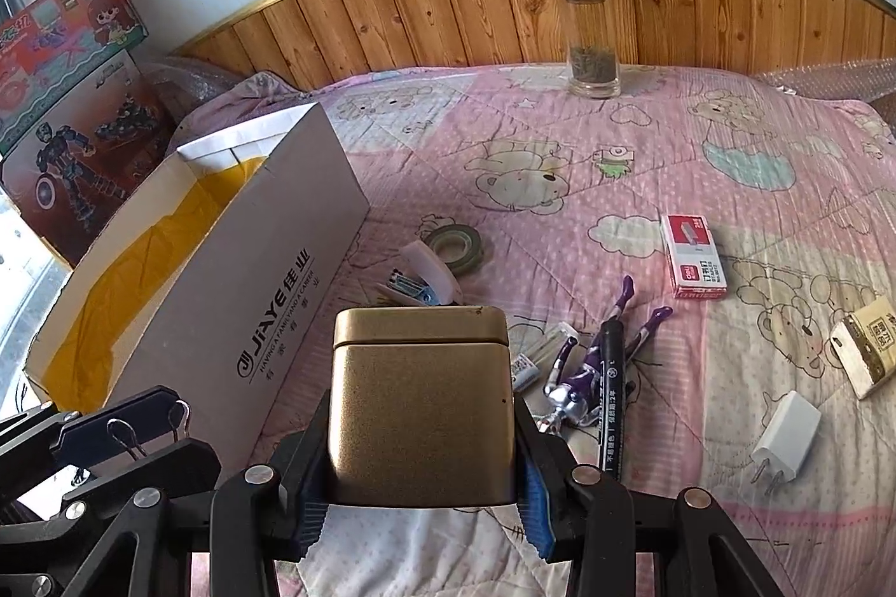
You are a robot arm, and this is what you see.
Check which of the gold tin and the white cardboard container near (212, 334) is farther from the camera.
Options: the gold tin | the white cardboard container
Answer: the white cardboard container
Give your best guess for how wide the gold tin is.
Options: 7.1 centimetres | 11.3 centimetres | 4.5 centimetres
Answer: 4.5 centimetres
Checking: how far is the white cardboard container near (212, 334) from the gold tin near (420, 388)?
Options: 16.6 centimetres | 10.9 centimetres | 7.2 centimetres
Answer: 16.6 centimetres
